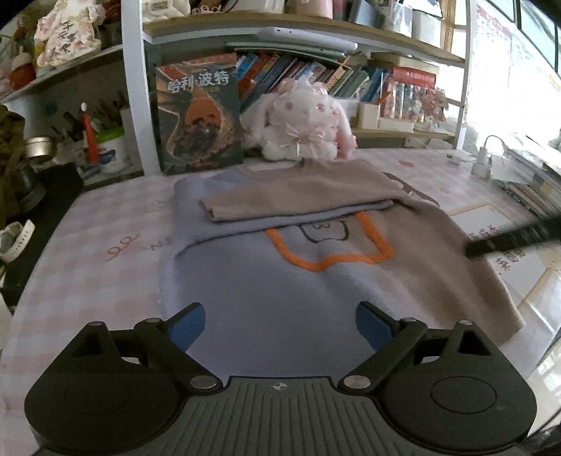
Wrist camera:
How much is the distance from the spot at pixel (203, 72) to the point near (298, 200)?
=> Somewhere around 32.2 centimetres.
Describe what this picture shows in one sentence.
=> A partly folded grey-blue and brown garment with orange markings lies on a pink checked surface in front of a shelf of books and a plush toy, with black gripper fingers in the foreground.
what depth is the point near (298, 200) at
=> That's 36.3 centimetres.
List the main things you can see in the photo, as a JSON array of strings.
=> ["partly folded garment", "pink checked table covering", "black gripper fingers", "row of books", "pink and white plush toy", "dark picture cover standing upright", "wooden shelf"]
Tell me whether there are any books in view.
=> Yes, on the shelf at the back.
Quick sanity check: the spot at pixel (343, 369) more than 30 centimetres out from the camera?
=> No.
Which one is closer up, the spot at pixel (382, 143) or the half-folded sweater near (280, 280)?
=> It's the half-folded sweater near (280, 280).
